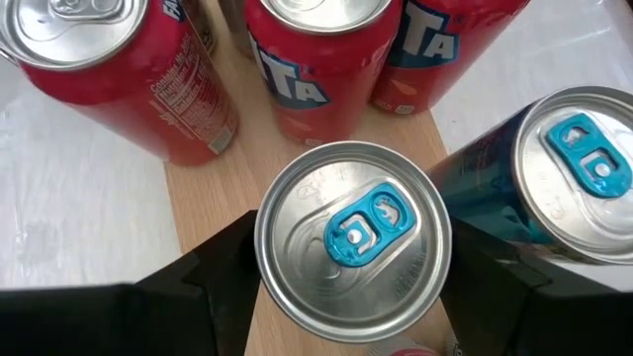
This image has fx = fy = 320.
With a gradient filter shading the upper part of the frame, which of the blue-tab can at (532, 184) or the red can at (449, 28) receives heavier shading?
the red can
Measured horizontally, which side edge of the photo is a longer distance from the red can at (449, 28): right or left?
left
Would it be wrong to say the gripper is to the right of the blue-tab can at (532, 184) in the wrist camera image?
yes
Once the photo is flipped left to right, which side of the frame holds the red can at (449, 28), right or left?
left
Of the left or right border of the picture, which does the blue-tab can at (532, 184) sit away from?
left
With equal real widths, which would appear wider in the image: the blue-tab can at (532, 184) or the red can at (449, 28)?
the blue-tab can
